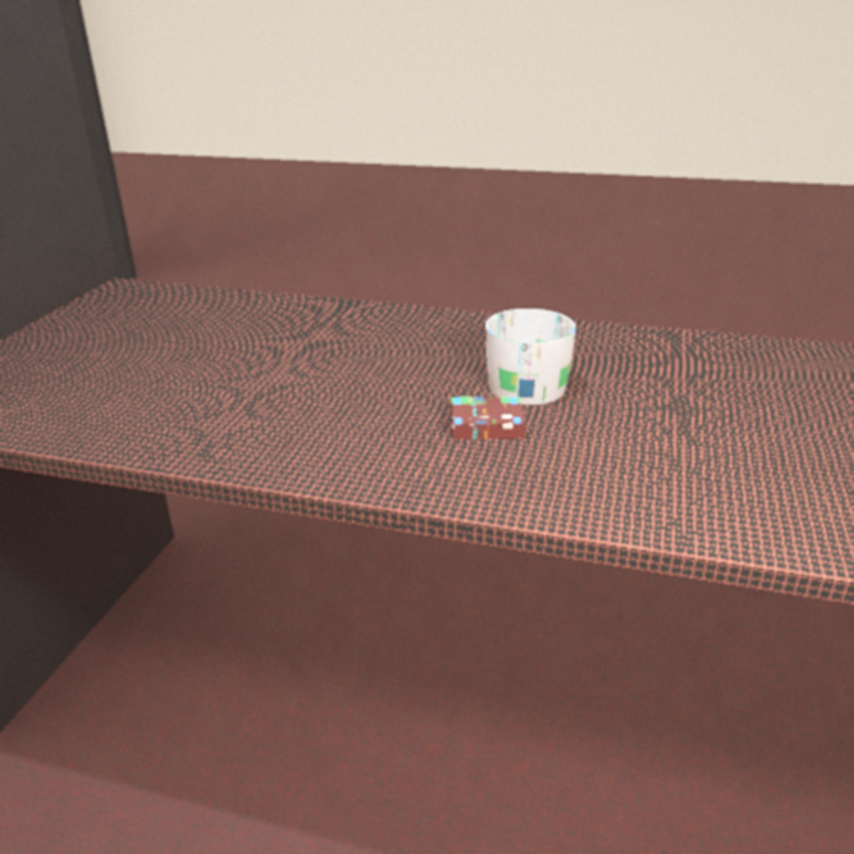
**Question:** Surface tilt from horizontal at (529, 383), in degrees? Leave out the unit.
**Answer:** 84

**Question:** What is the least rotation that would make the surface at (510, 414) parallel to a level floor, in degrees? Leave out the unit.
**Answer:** 1

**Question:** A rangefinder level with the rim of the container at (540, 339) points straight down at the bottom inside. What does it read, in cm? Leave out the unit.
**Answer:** 9.1

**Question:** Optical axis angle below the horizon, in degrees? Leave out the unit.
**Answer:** 30

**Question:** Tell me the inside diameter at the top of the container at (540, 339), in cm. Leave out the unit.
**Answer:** 11.8

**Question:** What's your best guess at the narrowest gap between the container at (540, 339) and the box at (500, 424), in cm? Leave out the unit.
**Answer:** 2.4

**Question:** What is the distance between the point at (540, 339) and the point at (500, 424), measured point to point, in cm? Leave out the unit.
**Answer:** 21.6

